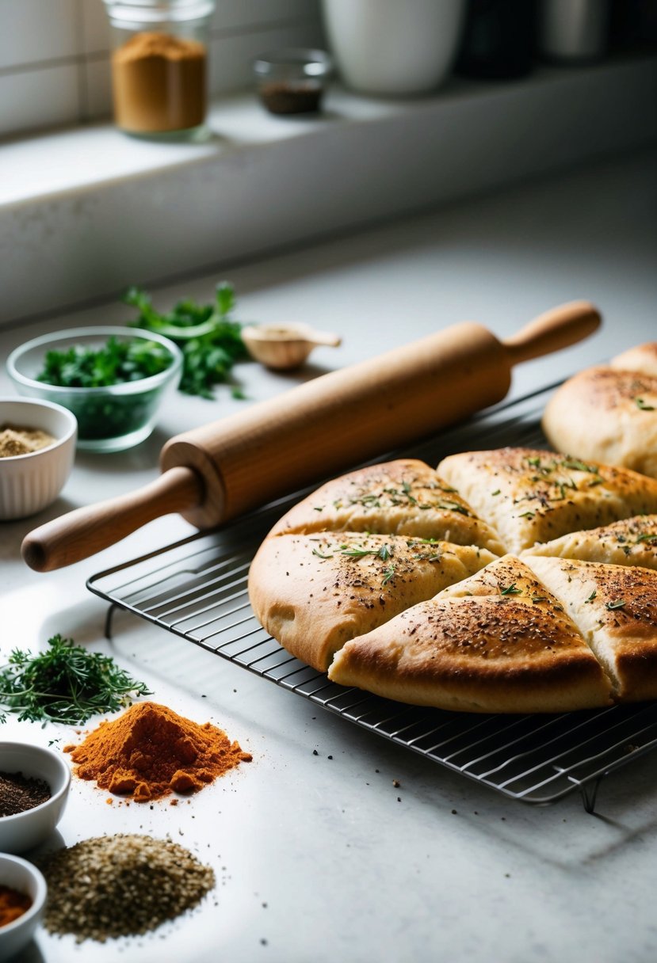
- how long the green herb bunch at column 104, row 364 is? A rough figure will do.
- The longest measurement of the green herb bunch at column 104, row 364 is around 0.1 m.
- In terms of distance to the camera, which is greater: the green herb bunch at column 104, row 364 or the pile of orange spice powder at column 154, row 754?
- Comparing the green herb bunch at column 104, row 364 with the pile of orange spice powder at column 154, row 754, the object at greater depth is the green herb bunch.
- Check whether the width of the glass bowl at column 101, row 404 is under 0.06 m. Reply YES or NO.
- NO
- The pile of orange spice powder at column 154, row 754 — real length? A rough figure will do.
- The true length of the pile of orange spice powder at column 154, row 754, not its pixel size, is 0.1 m.
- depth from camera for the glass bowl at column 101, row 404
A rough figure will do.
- The photo places the glass bowl at column 101, row 404 at a depth of 1.3 m.
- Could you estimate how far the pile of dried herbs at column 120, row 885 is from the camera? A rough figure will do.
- The distance between the camera and the pile of dried herbs at column 120, row 885 comes out to 0.9 m.
